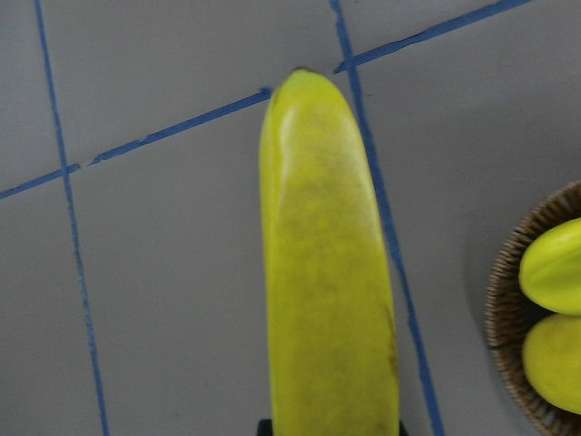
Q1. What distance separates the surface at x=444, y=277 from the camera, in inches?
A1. approx. 14.9 in

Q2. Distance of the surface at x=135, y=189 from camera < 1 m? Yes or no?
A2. yes

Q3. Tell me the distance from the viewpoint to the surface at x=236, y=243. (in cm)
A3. approx. 45.8 cm

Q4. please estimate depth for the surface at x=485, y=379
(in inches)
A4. approx. 14.3 in

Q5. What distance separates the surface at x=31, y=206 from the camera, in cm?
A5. approx. 57.8 cm

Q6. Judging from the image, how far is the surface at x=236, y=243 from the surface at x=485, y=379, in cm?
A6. approx. 27.1 cm

